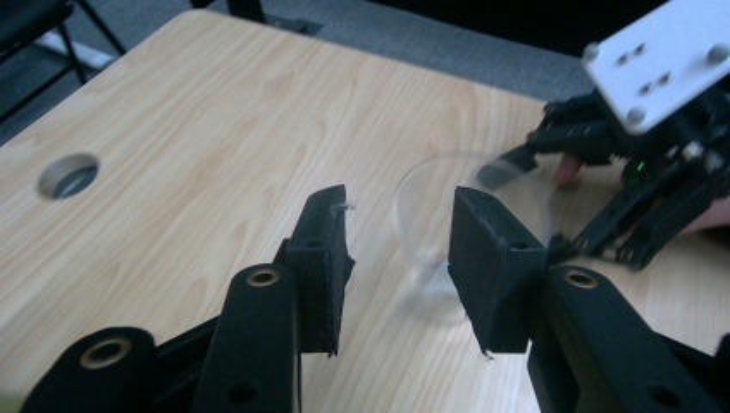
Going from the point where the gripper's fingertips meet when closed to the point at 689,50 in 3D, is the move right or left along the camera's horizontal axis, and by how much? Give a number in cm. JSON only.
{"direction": "right", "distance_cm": 12.5}

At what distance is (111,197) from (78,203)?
0.085 ft

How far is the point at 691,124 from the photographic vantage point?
0.172 m

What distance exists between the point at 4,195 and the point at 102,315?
159 millimetres

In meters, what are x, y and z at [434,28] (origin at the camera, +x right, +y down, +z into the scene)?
(0.244, -0.628, 1.309)

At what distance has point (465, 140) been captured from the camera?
0.312m

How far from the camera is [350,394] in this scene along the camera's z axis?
21.4 cm

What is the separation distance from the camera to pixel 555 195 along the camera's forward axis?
0.913ft

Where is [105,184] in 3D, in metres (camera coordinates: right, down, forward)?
(-0.215, -0.018, 0.307)

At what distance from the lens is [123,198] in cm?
29.9

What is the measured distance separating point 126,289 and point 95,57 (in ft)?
4.752

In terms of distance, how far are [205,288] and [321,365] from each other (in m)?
0.096

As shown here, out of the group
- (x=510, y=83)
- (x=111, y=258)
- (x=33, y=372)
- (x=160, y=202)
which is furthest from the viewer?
(x=510, y=83)

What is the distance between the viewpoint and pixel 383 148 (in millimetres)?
313

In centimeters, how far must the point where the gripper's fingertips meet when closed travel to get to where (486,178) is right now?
9.7

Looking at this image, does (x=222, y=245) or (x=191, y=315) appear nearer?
(x=191, y=315)

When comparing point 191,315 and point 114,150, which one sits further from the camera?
point 114,150

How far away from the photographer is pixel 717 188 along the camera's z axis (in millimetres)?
181

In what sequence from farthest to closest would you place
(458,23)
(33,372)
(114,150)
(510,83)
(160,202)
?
(510,83) > (458,23) > (114,150) > (160,202) > (33,372)

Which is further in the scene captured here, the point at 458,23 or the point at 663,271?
the point at 458,23

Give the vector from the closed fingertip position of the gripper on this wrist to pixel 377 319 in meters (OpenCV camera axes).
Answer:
(-0.002, 0.064, 0.123)

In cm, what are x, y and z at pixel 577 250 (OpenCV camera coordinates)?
(12.1, 2.5, 21.1)

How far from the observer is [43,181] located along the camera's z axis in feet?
1.044

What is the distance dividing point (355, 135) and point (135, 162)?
0.191 m

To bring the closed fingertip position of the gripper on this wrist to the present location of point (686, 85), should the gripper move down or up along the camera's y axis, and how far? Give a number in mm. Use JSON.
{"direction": "up", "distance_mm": 57}

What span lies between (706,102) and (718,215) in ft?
0.234

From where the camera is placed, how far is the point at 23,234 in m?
0.285
